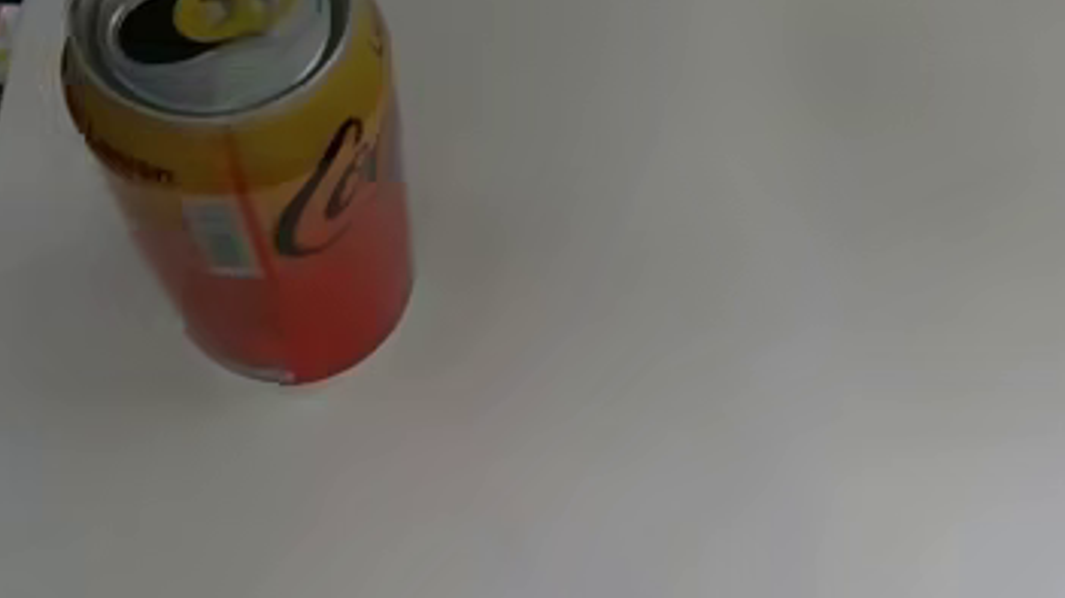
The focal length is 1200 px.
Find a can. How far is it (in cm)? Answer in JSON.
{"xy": [241, 147], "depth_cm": 22.4}
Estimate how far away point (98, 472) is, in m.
0.309
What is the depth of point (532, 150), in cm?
36.8
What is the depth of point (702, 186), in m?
0.370
